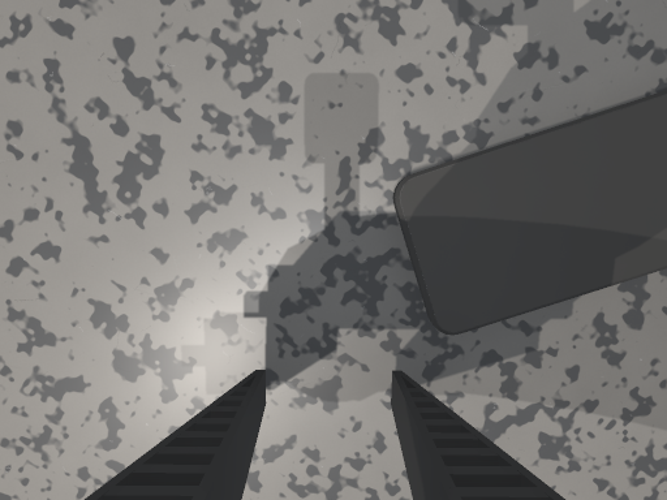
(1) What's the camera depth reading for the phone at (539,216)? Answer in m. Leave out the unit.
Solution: 0.150
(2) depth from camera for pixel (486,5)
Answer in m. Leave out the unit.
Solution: 0.148
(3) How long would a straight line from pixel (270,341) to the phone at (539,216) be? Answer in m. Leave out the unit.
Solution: 0.127
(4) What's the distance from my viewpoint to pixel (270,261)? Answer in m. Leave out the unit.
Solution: 0.159
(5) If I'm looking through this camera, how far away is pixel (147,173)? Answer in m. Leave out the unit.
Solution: 0.154
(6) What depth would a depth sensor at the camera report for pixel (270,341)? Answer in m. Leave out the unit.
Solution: 0.164
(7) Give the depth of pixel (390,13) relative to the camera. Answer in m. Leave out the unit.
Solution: 0.148
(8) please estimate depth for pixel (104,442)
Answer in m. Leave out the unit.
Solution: 0.168
